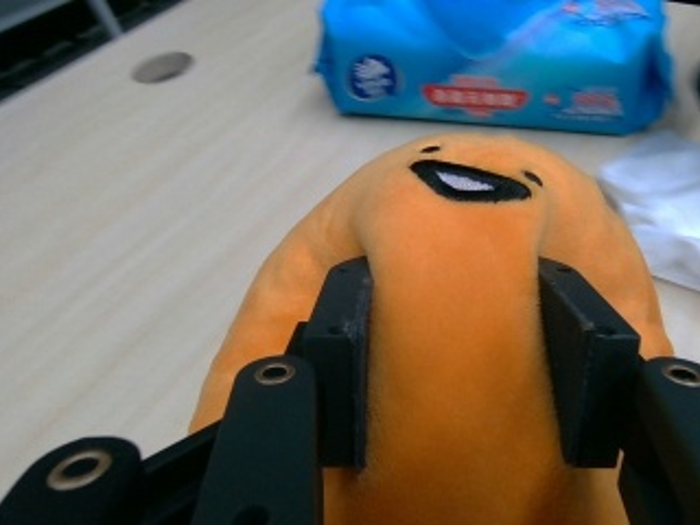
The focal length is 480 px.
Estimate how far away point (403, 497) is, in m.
0.08
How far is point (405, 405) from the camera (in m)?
0.08
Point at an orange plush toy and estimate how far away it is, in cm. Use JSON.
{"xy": [467, 204], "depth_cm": 9.7}
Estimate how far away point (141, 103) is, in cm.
35.3
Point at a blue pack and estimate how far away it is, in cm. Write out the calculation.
Position in the image: (550, 64)
Edges: (316, 67), (670, 67)
Size in pixels = 670 − 316 = 354 px
True size ≈ 20.3 cm
Distance = focal length × true size ÷ size in pixels = 480 × 20.3 ÷ 354 = 27.5 cm
